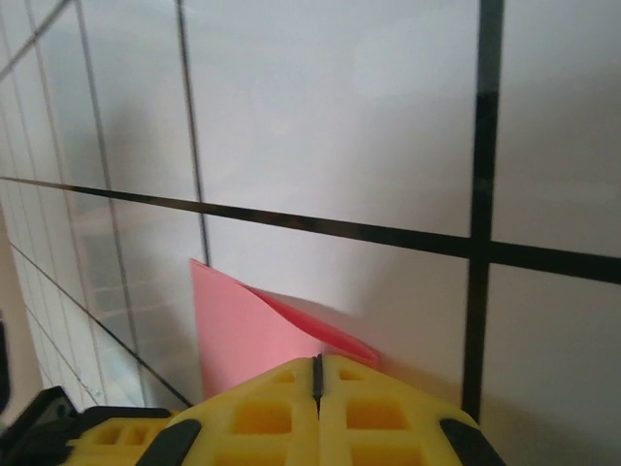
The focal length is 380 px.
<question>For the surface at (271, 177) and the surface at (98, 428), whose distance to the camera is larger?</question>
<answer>the surface at (98, 428)</answer>
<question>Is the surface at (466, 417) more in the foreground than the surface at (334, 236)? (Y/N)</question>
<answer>Y</answer>
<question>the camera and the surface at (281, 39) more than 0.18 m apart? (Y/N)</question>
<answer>N</answer>
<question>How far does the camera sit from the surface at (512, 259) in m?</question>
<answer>0.066 m</answer>
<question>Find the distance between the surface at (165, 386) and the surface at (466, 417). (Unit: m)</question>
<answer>0.185 m</answer>
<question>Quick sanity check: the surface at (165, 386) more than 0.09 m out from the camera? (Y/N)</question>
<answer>Y</answer>
